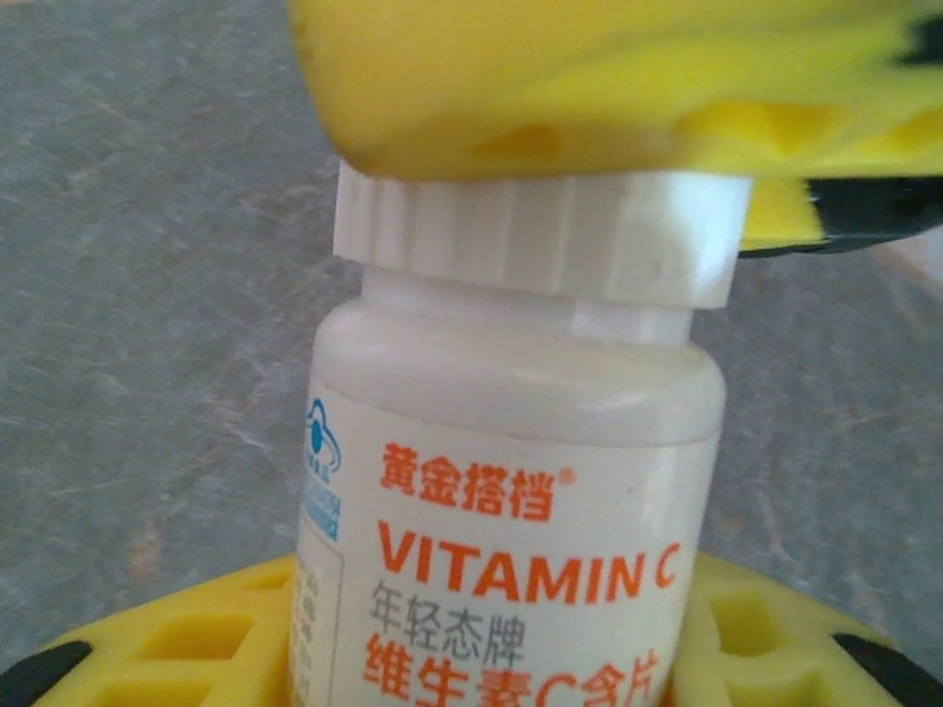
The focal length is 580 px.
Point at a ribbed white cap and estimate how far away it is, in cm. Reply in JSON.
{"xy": [650, 239], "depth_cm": 5.1}
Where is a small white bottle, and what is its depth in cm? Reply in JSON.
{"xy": [516, 405], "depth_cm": 5.0}
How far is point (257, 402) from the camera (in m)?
0.272
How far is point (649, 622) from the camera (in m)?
0.056
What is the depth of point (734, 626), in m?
0.071
